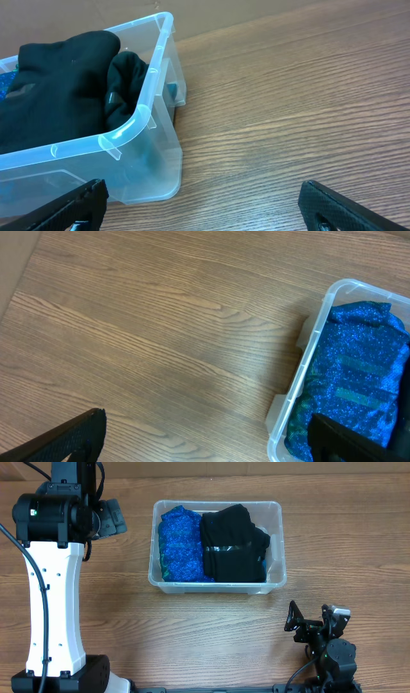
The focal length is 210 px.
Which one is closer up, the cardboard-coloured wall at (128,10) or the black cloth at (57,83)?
black cloth
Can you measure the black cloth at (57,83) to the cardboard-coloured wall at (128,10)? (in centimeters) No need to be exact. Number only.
39
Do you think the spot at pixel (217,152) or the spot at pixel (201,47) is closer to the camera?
spot at pixel (217,152)
